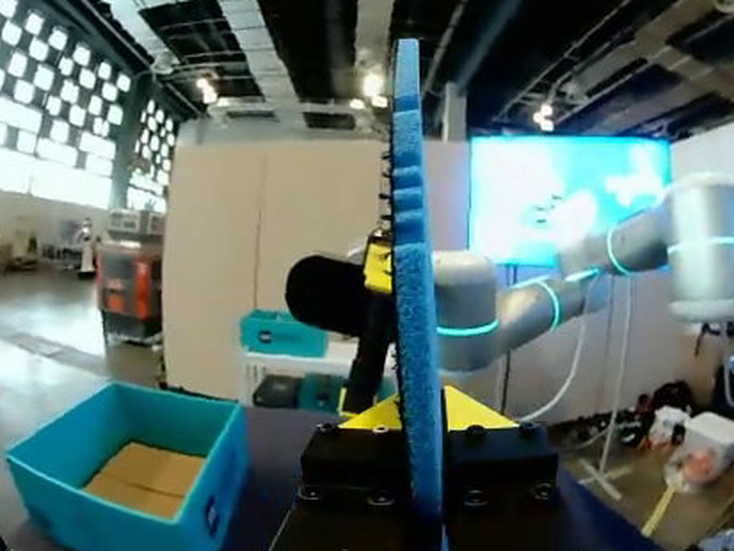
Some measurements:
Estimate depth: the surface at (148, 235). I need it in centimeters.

365.0cm

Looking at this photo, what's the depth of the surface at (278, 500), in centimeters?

57.0cm

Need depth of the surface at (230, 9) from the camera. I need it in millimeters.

4025mm

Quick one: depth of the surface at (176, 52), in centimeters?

520.0cm

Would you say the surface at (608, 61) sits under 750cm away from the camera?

Yes

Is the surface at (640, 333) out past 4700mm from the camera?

No

